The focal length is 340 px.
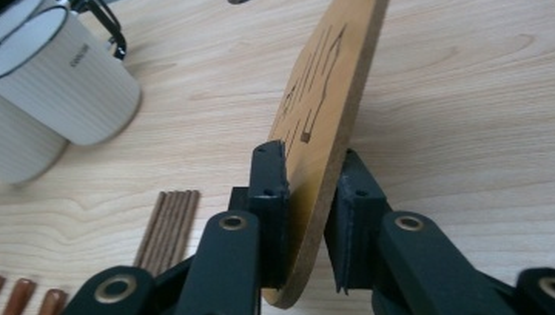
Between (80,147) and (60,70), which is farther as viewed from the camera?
(80,147)

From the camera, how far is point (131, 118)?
0.314 metres

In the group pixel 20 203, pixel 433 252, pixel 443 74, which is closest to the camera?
pixel 433 252

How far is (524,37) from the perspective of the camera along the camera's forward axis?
0.208m

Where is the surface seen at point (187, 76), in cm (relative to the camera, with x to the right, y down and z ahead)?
(-8.8, -7.9, 32.2)

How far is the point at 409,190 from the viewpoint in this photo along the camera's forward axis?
0.183 metres

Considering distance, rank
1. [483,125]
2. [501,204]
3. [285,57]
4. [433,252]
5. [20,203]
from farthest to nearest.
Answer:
[20,203] → [285,57] → [483,125] → [501,204] → [433,252]

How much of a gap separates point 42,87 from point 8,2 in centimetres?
150.1

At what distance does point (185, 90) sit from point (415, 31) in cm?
20.1

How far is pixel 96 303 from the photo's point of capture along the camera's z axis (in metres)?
0.053

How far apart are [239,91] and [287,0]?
11.8 centimetres

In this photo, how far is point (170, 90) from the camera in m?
0.319

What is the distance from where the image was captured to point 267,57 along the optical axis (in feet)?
0.954

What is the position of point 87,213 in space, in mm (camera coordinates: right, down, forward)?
(-154, 46, 269)

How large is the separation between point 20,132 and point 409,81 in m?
0.325

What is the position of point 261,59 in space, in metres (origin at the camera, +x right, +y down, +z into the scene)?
(-0.014, -0.086, 0.293)

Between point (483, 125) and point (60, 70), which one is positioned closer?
point (483, 125)

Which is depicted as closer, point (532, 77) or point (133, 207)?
point (532, 77)

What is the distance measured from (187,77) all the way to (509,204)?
10.71 inches

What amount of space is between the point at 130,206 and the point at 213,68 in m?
0.143

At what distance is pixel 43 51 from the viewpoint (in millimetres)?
239

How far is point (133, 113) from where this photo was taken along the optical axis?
0.314 metres

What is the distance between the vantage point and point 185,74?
1.061ft
